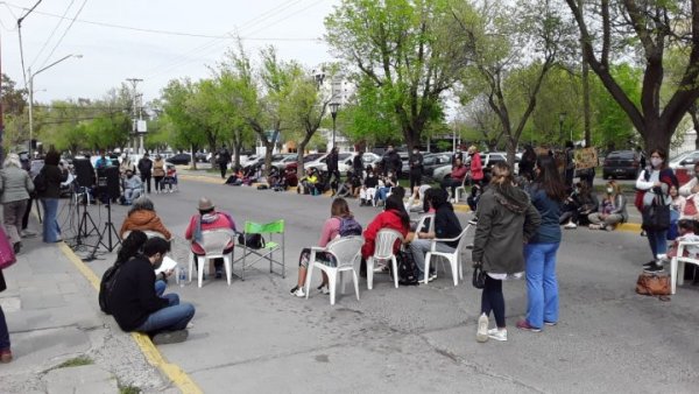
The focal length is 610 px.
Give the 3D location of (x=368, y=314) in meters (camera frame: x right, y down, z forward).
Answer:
(0.22, 1.32, 6.95)

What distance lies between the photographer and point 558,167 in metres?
6.38

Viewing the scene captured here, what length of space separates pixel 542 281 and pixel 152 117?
7680cm

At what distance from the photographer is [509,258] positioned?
5590mm

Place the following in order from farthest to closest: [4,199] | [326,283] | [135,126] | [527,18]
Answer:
[135,126], [527,18], [4,199], [326,283]

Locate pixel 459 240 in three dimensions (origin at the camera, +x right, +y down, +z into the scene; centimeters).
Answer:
(152, 60, 845)

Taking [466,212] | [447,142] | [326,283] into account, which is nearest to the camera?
[326,283]

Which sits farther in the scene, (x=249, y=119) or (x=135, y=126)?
(x=135, y=126)

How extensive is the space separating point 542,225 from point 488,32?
20011mm

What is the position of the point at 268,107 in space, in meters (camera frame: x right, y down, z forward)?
(-4.61, -5.07, 34.94)

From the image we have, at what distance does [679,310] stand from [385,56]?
22983mm

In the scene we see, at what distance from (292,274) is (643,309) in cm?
471

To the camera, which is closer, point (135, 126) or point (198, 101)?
point (198, 101)

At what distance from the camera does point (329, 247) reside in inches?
292

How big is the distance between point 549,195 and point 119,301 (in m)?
4.28

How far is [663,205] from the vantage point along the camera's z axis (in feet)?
27.1

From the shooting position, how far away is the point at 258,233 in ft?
29.9

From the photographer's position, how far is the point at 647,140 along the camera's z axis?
64.7 ft

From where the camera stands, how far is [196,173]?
4538 centimetres

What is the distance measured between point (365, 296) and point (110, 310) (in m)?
3.00

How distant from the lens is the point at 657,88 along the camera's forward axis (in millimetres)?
19672

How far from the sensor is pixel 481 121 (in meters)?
57.5

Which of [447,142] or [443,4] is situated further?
[447,142]
